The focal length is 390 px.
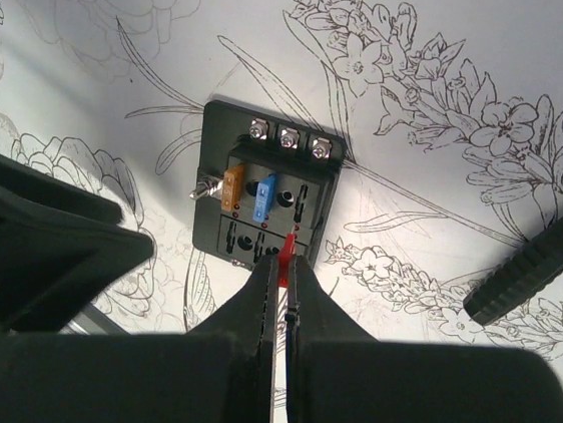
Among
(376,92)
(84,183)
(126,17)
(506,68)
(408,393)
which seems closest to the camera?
(408,393)

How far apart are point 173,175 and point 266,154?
0.067 m

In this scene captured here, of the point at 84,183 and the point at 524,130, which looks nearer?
the point at 524,130

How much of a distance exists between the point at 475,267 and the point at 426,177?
48 mm

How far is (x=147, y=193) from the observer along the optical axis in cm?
23.0

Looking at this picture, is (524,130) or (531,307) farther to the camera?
(531,307)

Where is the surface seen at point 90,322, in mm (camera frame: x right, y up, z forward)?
(-151, -88, 311)

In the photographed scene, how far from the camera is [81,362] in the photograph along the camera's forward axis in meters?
0.032

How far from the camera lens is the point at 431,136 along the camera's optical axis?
16.1cm

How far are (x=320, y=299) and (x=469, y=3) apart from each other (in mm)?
119

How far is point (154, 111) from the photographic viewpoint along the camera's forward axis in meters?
0.206

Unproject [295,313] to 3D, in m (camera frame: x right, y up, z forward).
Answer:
(0.003, -0.023, 0.089)

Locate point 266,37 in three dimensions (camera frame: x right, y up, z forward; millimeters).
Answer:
(-6, 75, 169)

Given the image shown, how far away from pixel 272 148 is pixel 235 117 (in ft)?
0.077

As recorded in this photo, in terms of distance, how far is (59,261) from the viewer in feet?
0.558

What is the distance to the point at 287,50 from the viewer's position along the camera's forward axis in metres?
0.169

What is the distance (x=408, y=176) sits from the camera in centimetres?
17.1

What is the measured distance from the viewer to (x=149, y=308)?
27.3 centimetres

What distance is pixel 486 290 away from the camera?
6.40 inches

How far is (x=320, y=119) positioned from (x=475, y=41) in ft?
0.219

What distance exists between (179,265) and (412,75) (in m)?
0.170

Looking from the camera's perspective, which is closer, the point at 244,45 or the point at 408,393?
the point at 408,393

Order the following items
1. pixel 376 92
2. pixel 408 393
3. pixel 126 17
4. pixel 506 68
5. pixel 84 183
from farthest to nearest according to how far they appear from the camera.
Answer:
pixel 84 183, pixel 126 17, pixel 376 92, pixel 506 68, pixel 408 393
